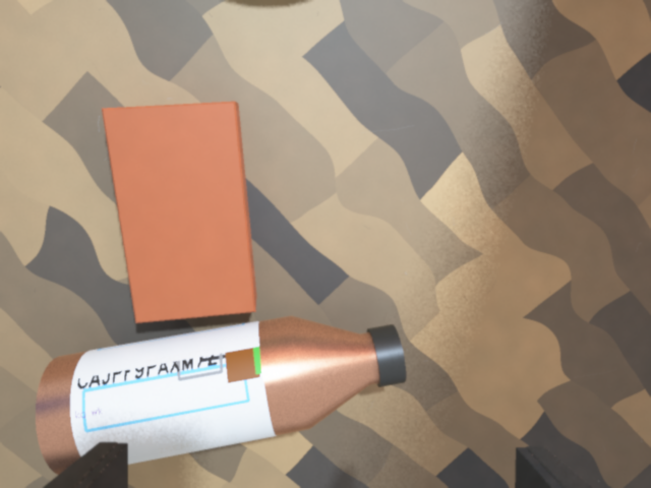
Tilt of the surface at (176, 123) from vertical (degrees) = 90 deg
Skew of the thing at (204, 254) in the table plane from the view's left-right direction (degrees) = 87 deg
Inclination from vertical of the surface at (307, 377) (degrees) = 58 deg
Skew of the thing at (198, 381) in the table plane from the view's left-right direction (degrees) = 8 deg
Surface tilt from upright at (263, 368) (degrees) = 54 deg
